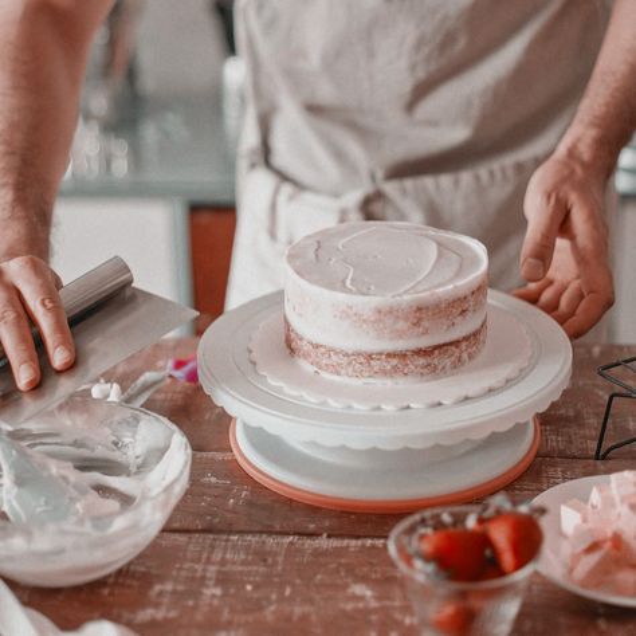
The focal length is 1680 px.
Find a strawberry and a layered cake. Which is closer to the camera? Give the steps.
Strawberry: pixel (456, 552), depth ≈ 104.9 cm
Layered cake: pixel (384, 299), depth ≈ 123.2 cm
Depths: 104.9 < 123.2
Closer: strawberry
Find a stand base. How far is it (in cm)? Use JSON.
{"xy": [383, 475], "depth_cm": 125.0}
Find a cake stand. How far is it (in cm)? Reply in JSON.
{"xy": [381, 435], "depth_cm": 118.2}
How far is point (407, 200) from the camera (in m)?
1.714
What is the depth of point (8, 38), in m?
1.591
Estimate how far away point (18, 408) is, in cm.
122.7
